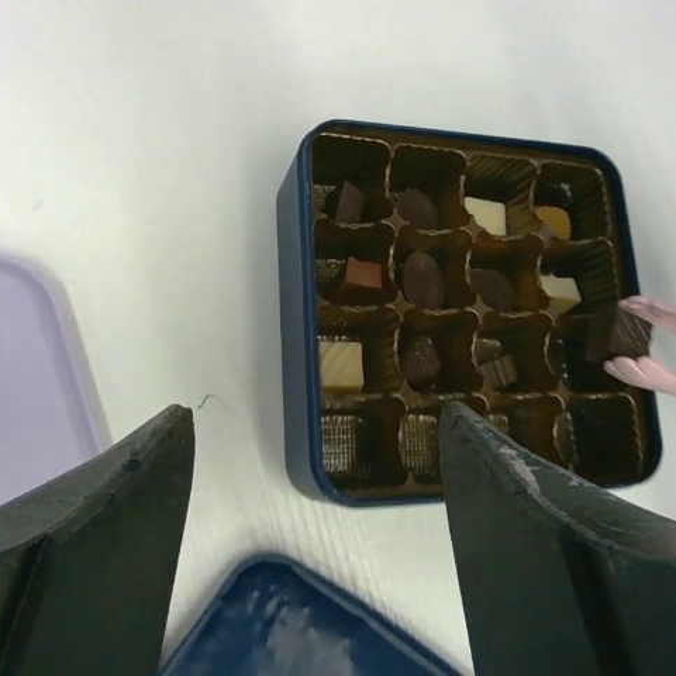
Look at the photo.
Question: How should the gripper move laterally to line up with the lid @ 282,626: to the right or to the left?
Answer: left

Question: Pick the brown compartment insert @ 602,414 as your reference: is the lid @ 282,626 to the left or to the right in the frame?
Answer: left

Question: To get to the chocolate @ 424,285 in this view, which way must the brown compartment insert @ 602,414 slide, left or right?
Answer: left

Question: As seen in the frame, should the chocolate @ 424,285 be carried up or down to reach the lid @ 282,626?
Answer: down

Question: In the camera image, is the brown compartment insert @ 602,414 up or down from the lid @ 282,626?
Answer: up

